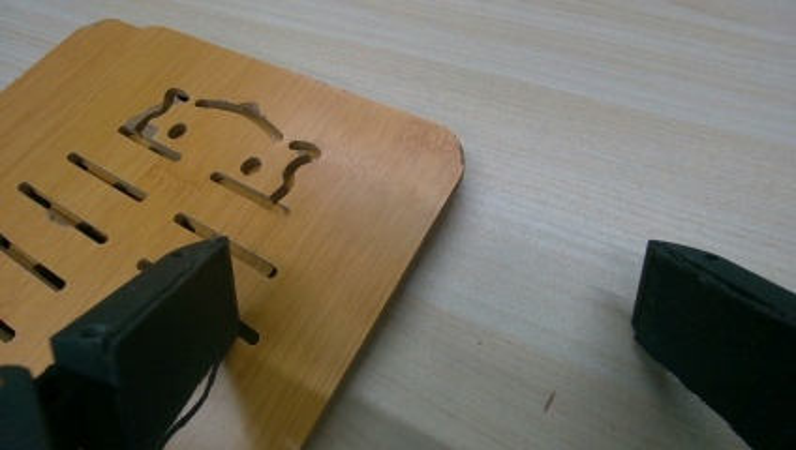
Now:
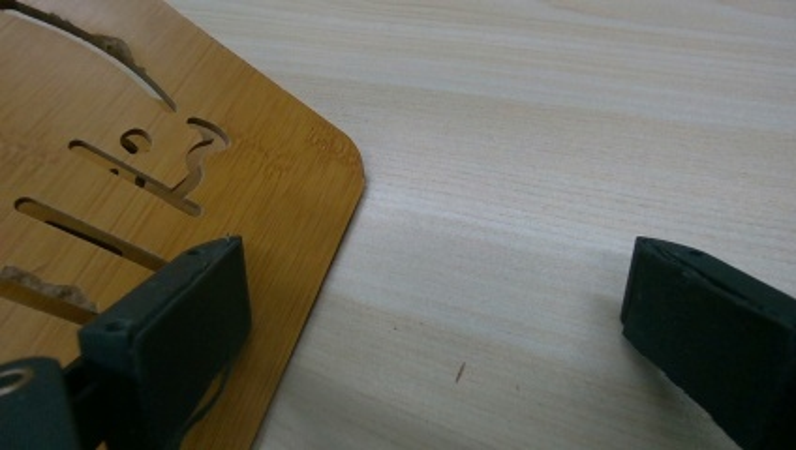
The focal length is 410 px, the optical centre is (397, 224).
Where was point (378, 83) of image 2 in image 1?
[468, 68]
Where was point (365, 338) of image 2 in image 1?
[446, 349]
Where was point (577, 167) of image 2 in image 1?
[689, 191]
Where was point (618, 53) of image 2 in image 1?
[745, 64]
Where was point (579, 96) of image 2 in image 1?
[695, 110]
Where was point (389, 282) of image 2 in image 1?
[475, 291]
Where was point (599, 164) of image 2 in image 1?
[715, 190]
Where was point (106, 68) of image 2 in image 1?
moved
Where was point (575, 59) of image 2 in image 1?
[693, 66]
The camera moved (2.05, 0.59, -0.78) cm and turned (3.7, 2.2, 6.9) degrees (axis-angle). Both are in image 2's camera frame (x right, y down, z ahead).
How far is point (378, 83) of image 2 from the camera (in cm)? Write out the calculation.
In image 1: (468, 68)
Lens distortion: small
With the camera's turn undone = (468, 68) rotated by (-3.7, -2.2, -6.9) degrees = (433, 92)
Parallax in x = 433 - 378 = 55 px
Pixels from centre = 433 - 397 = 36 px
Depth = (focal length * move right - pixels from centre * move ahead) / parallax = (410 * 2.05 - 36 * (-0.78)) / 55 = (840.5 - (-28.08)) / 55 = 868.58 / 55 = 15.8 cm
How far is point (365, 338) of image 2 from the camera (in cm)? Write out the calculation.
In image 1: (446, 349)
Lens distortion: small
With the camera's turn undone = (446, 349) rotated by (-3.7, -2.2, -6.9) degrees = (448, 372)
Parallax in x = 448 - 365 = 83 px
Pixels from centre = 448 - 397 = 51 px
Depth = (focal length * move right - pixels from centre * move ahead) / parallax = (410 * 2.05 - 51 * (-0.78)) / 83 = (840.5 - (-39.78)) / 83 = 880.28 / 83 = 10.6 cm
